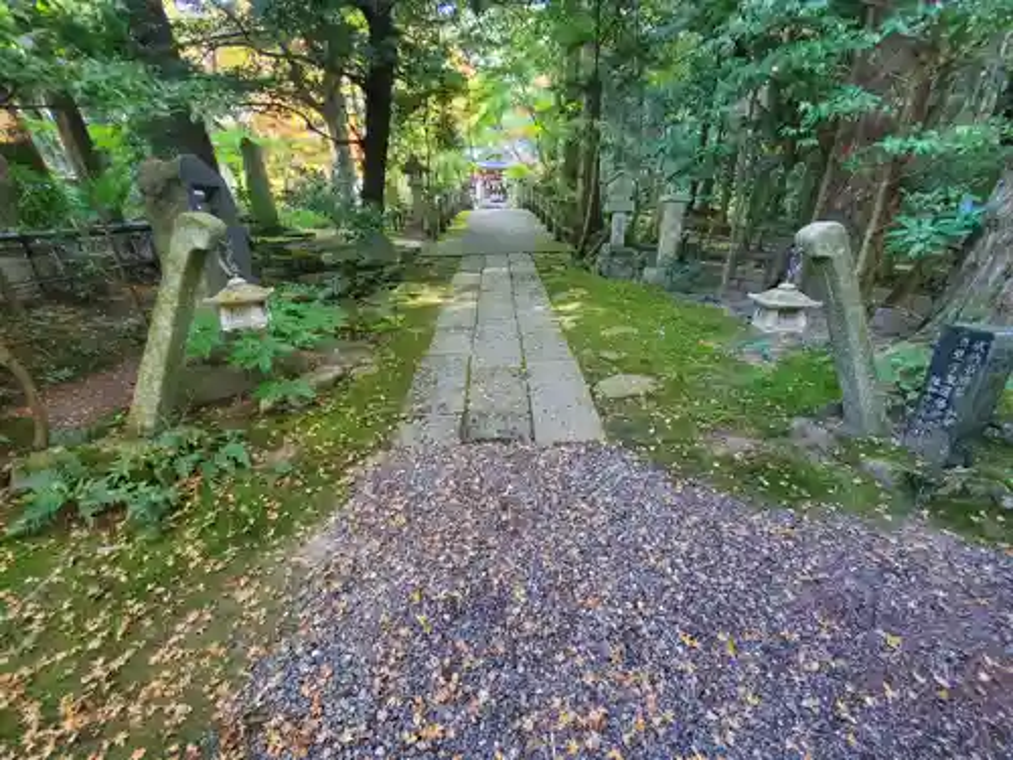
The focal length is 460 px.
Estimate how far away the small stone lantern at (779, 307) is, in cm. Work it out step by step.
Endpoints: (751, 303), (821, 303)
Real size ≈ 37.3 cm
Size in pixels = 821 - 751 = 70 px
Distance from the camera = focal length * real size / size in pixels = 460 * 37.3 / 70 = 245.1 cm
